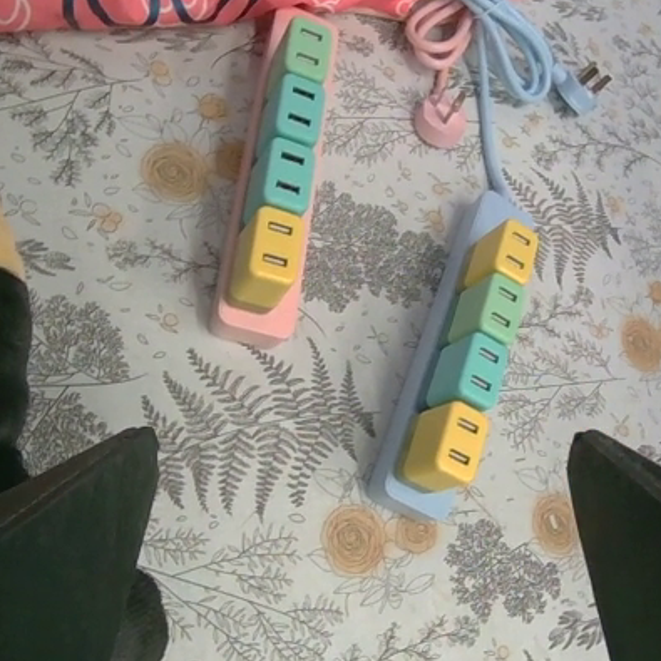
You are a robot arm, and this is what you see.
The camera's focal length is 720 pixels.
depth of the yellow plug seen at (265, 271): 34.9 cm.
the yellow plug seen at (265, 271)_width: 3.2 cm.
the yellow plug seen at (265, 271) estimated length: 5.2 cm.
